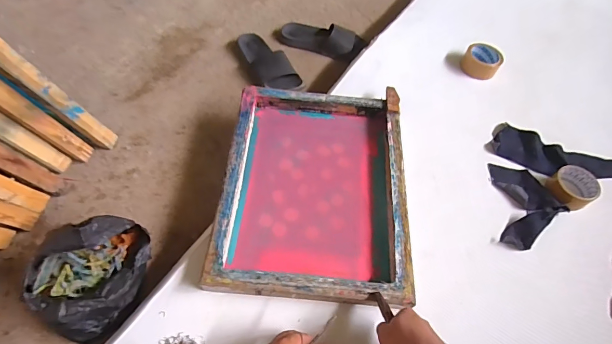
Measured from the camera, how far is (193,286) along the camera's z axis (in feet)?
2.036

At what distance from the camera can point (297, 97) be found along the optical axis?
2.693 ft

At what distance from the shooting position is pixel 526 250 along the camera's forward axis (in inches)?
27.24

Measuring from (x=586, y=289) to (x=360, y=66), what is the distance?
666 millimetres

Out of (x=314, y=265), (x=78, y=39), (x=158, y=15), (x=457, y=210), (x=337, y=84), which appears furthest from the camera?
(x=158, y=15)

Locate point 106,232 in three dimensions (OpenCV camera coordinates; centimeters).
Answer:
(-31.4, 9.5, 56.9)

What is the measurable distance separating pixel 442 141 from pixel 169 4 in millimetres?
924

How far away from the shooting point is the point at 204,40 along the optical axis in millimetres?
1047

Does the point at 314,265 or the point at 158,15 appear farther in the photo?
the point at 158,15

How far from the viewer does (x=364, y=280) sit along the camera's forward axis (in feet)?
2.054

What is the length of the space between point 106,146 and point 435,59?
33.67 inches

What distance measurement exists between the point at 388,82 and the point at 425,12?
1.177 ft

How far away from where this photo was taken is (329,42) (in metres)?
1.044

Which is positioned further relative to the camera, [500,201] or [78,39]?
[78,39]

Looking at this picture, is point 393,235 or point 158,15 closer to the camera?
point 393,235

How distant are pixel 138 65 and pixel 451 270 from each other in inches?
36.41

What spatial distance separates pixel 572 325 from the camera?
626mm

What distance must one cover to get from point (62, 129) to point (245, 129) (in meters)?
0.358

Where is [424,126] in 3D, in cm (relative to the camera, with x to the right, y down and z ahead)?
(27.7, -10.6, 84.7)

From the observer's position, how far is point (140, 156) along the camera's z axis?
832mm

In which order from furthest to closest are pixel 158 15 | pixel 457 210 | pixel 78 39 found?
pixel 158 15, pixel 78 39, pixel 457 210

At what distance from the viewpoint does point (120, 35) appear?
3.446 feet

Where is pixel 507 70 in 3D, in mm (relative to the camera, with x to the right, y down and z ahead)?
(536, -269, 963)
